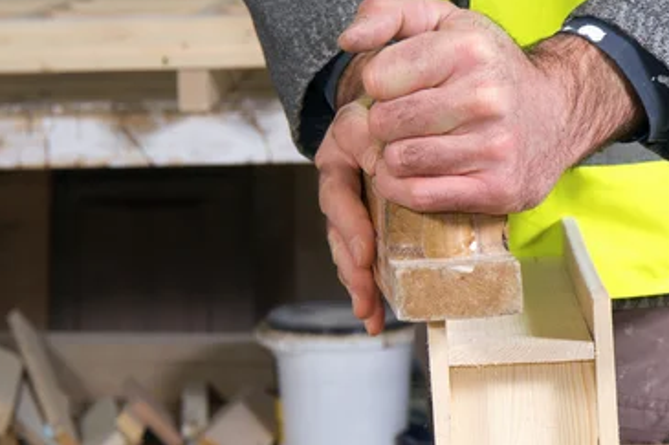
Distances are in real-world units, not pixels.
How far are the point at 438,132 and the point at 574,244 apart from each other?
294 millimetres

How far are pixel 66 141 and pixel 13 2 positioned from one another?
51 centimetres

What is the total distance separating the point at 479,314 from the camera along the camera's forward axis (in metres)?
1.13

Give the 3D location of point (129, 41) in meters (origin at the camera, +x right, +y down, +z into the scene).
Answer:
(-0.40, -0.36, 2.87)

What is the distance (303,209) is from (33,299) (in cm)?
84

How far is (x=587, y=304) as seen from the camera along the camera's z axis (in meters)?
1.20

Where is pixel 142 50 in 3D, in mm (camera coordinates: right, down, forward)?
(-379, -340, 2874)

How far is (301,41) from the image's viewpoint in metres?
1.54

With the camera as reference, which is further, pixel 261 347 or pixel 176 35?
pixel 261 347

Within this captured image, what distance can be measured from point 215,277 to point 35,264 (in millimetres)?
531

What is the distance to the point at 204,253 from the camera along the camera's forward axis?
439cm

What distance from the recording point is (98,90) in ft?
10.9

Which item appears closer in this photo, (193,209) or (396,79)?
(396,79)

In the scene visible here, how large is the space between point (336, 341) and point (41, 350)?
0.89 meters

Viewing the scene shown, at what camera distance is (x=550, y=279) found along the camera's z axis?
55.3 inches

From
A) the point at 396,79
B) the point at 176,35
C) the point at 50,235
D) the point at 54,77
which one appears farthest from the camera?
the point at 50,235

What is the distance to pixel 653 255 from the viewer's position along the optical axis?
157cm

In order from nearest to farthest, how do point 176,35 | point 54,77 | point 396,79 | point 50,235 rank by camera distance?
point 396,79, point 176,35, point 54,77, point 50,235

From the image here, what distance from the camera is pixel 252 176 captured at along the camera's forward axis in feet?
14.4

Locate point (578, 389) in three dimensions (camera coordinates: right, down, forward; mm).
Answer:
(200, 137, 1196)

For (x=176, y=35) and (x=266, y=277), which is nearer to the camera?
(x=176, y=35)

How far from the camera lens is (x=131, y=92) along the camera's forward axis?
322 centimetres

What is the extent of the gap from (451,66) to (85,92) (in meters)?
2.30
